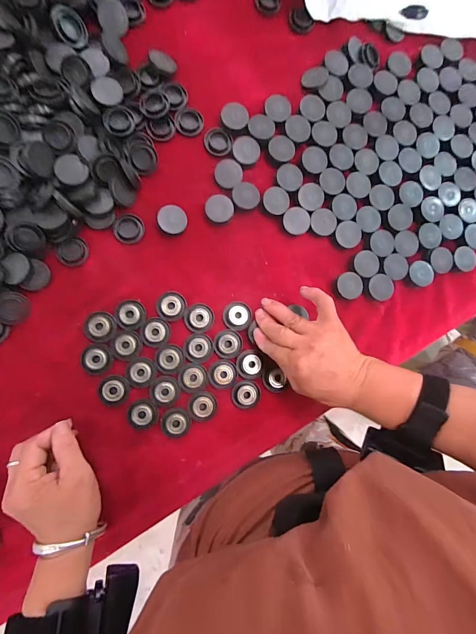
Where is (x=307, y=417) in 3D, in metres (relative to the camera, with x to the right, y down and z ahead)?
(0.081, 0.117, 0.364)

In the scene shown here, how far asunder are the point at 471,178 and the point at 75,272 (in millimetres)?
506

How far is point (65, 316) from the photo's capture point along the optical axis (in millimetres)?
339

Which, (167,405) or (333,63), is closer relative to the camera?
(167,405)

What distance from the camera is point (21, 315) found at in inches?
13.19

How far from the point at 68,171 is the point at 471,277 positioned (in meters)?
0.494

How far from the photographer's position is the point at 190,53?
383 mm

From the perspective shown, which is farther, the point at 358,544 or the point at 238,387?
the point at 238,387

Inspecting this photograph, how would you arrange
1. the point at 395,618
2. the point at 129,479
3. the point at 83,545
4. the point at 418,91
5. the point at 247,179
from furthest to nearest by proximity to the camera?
the point at 418,91
the point at 247,179
the point at 129,479
the point at 83,545
the point at 395,618

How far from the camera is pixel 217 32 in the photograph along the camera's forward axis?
0.392 meters

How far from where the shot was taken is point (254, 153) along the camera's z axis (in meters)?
0.370

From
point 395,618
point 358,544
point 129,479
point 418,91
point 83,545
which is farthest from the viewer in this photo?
point 418,91

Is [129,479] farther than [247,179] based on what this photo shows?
No

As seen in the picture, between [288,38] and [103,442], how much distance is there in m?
0.531

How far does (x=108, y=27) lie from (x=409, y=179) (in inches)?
15.71

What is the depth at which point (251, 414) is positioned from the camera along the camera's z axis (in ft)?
1.189

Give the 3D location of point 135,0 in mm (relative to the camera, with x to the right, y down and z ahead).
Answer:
(-120, -372, 369)

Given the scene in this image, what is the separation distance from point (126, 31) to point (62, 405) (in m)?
0.433

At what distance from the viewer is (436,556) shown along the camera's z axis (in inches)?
6.46

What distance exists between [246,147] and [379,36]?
0.817ft

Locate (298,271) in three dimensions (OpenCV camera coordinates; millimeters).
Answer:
(73, -55, 379)

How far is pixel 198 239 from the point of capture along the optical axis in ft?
1.195

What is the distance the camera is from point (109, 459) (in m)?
0.330
